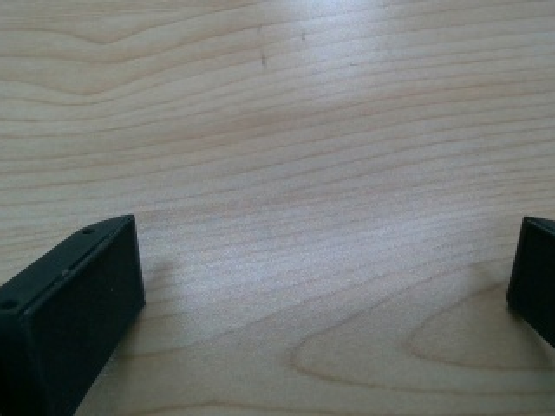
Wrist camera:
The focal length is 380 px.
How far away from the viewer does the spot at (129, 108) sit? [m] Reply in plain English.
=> The spot at (129, 108) sits about 0.127m away.
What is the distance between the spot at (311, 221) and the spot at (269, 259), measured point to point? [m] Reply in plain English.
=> approx 0.016m
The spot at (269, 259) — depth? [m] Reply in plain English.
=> Depth: 0.102m.
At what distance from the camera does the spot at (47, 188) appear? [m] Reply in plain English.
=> Maybe 0.114m.
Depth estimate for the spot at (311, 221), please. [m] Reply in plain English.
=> 0.106m.
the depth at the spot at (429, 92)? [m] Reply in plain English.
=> I'd estimate 0.126m.
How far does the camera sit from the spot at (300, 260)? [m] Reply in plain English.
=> Roughly 0.101m from the viewpoint.
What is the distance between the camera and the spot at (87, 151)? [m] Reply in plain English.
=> That's 0.120m.
